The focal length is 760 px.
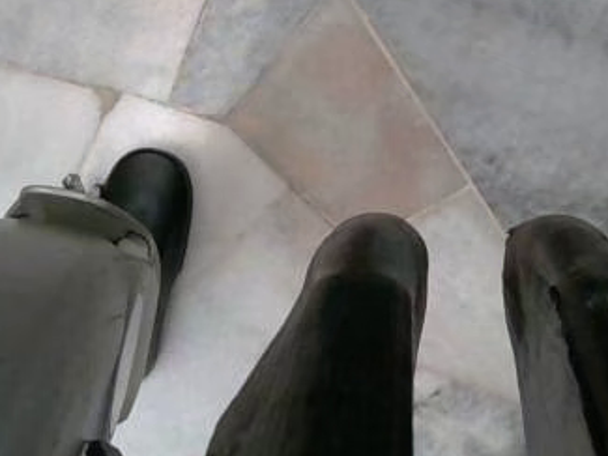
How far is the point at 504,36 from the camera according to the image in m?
0.637

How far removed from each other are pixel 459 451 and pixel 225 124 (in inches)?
14.15

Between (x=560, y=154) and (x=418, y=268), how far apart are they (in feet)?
2.007

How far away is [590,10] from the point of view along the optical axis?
0.637m

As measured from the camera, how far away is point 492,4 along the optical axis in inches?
24.90

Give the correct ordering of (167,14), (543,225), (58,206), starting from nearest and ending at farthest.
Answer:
(543,225) → (58,206) → (167,14)

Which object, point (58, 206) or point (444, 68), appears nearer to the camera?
point (58, 206)

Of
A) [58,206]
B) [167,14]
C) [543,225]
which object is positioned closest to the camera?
[543,225]

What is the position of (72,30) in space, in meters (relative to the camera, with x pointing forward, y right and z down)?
(0.624, -0.183, -0.157)

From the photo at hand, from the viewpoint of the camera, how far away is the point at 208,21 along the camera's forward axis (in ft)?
2.054

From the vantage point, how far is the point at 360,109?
641 mm

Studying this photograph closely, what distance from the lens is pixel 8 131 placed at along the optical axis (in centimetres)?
63.2

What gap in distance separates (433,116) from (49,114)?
1.027 ft

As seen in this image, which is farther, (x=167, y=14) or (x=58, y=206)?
(x=167, y=14)

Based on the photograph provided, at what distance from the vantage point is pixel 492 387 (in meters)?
0.676

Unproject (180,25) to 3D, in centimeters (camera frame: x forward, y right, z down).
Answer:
(62.6, -10.0, -16.5)

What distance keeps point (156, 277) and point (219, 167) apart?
27.2 centimetres

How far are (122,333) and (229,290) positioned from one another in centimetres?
38.8

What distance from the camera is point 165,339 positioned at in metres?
0.659

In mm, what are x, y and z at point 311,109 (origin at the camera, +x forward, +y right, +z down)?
(639, 6, -100)

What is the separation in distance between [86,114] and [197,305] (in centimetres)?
18.0

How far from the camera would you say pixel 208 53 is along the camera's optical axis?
2.065 feet

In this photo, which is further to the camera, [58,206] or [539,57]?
[539,57]
